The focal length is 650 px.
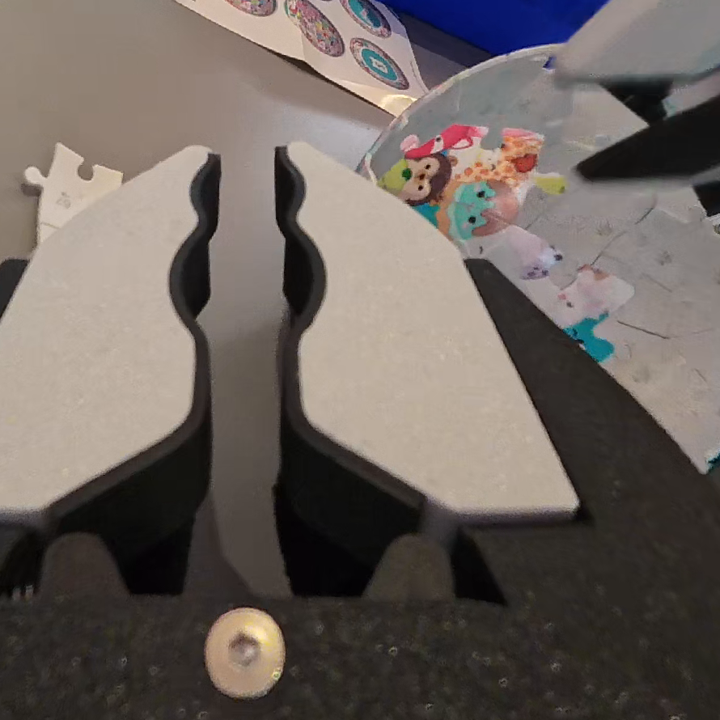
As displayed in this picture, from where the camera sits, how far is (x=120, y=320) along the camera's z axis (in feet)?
0.267

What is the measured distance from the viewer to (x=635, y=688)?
0.193 ft

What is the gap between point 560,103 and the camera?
20.6 cm

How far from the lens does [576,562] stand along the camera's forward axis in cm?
6.9

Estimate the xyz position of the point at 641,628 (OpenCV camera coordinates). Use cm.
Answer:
(2.2, 2.0, 6.6)

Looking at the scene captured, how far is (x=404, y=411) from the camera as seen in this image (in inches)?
3.05

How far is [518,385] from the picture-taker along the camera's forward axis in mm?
82

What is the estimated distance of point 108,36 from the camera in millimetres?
228

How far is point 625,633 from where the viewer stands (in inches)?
2.56

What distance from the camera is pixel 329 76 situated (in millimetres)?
324
